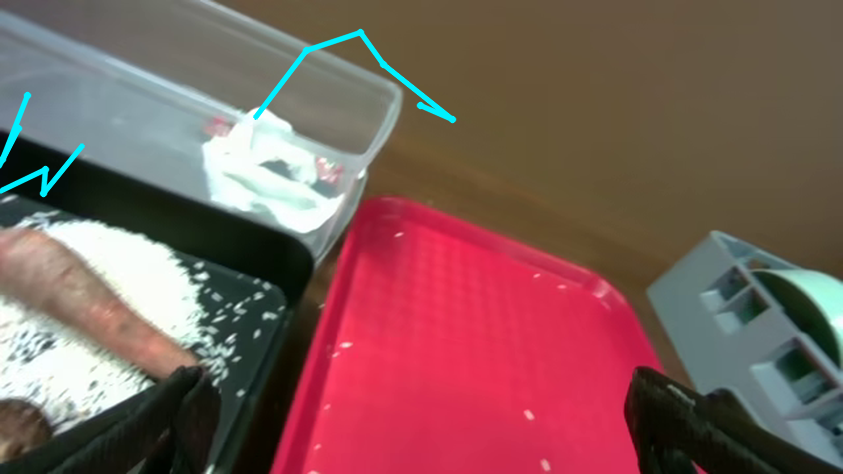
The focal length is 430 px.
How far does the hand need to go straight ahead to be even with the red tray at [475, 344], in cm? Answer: roughly 19.3 cm
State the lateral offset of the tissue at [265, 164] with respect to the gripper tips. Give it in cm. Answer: 13.2 cm left
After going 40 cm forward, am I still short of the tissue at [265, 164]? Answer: no
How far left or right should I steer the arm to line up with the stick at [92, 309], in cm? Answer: 16.4 cm left
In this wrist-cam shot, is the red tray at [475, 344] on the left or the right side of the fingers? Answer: right
